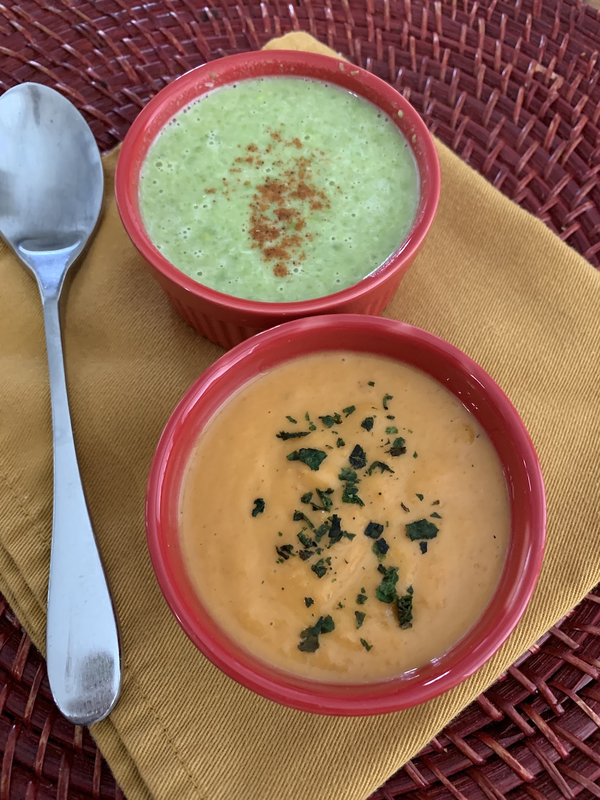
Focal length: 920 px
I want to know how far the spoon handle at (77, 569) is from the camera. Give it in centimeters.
23.7 cm
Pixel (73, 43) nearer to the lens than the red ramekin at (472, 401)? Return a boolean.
false
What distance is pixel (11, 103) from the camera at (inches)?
11.2 in
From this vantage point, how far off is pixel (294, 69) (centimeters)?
29.3 cm
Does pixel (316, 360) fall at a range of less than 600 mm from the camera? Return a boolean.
true
